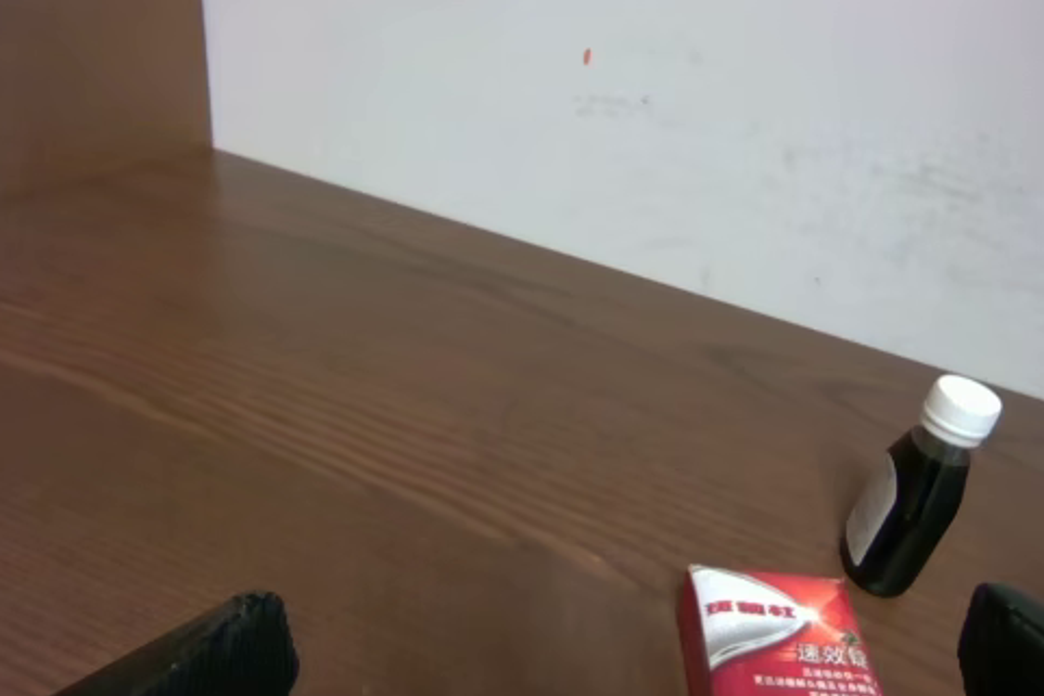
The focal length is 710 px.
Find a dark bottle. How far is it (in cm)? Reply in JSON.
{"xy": [912, 495], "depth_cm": 32.8}
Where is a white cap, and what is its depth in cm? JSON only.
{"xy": [960, 406], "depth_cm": 30.8}
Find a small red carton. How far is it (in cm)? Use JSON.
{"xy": [782, 679], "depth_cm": 25.3}
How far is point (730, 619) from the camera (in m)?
0.275
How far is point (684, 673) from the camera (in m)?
0.291
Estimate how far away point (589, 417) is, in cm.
43.3
